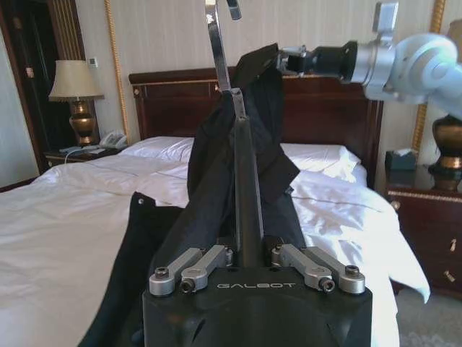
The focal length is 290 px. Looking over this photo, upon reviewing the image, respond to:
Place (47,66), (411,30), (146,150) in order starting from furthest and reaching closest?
1. (47,66)
2. (146,150)
3. (411,30)

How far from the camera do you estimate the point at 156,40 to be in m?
2.275

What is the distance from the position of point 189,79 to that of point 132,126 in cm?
79.3

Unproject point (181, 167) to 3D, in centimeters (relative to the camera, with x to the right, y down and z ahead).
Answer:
(-26.5, -4.9, 150.7)

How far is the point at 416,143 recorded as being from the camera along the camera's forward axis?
5.605 ft

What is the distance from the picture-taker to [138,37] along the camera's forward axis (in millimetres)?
2339

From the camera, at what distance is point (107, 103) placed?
8.858 feet

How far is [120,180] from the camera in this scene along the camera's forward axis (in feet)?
4.669

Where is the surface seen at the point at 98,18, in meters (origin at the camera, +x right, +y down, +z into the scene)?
(-1.155, -1.371, 2.451)

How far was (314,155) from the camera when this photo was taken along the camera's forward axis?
5.294 ft

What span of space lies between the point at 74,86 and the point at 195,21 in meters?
1.148

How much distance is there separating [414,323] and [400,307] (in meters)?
0.100

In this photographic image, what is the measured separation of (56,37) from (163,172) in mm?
2251

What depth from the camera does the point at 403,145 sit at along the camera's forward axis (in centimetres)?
174.7

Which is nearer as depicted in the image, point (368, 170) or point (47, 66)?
point (368, 170)

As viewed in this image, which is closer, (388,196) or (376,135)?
(388,196)

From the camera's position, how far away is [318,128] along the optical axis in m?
1.910

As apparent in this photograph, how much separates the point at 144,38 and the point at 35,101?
1.889 meters

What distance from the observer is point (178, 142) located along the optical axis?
2142mm

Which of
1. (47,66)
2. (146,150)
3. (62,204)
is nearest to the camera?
(62,204)

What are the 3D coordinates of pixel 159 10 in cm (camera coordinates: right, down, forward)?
(-56.2, -128.1, 219.3)

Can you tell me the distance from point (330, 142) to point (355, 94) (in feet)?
1.082

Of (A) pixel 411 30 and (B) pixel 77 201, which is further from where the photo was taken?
(A) pixel 411 30
